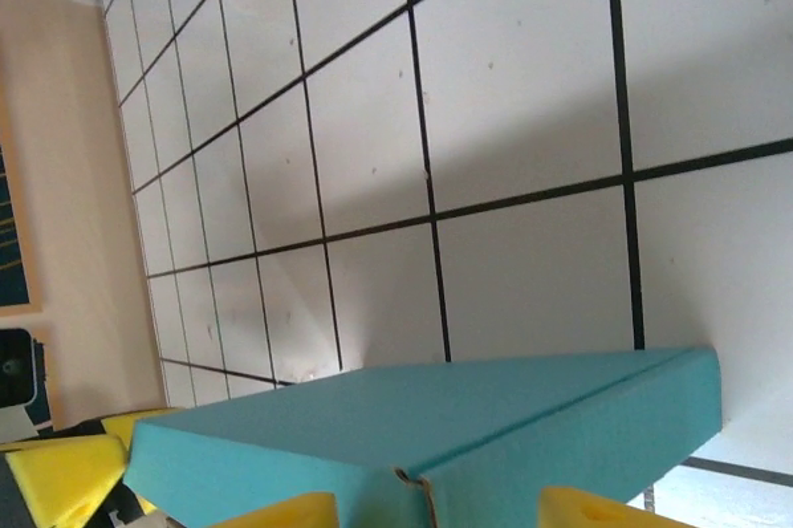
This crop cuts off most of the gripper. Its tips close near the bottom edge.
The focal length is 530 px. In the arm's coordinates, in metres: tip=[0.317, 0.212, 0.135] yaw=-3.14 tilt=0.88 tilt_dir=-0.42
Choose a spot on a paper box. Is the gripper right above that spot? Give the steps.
Paper box: at (438, 457)
Where the gripper would land: (435, 517)
Error right in the picture ≈ -0.001 m
Error up in the picture ≈ 0.010 m
Picture right, in the arm's axes = (cos(yaw), sin(yaw)) = (cos(-3.14), sin(-3.14)) = (-1.000, -0.002)
Picture up, in the arm's axes = (-sin(yaw), cos(yaw)) = (0.002, -1.000)
Move = error right × picture right + error up × picture up = -0.001 × (-1.000, -0.002) + 0.010 × (0.002, -1.000) = (0.001, -0.010) m
Goal = tip + move = (0.317, 0.212) + (0.001, -0.010) = (0.318, 0.202) m
Length of the move = √(0.001² + (-0.010)²) = 0.010 m
Lined up (within 0.02 m)? 0.010 < 0.02, so yes
